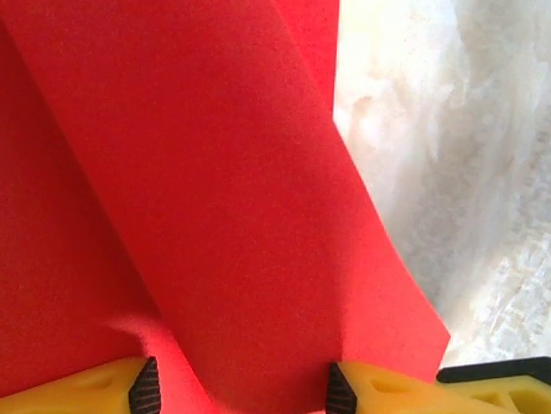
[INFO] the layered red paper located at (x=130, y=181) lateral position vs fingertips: 1.7 cm to the left.
